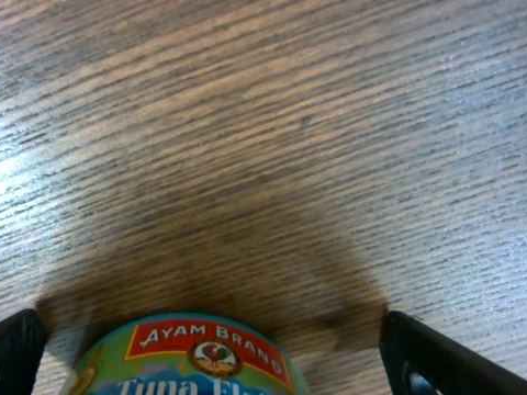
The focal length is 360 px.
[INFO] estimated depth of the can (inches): 3.1
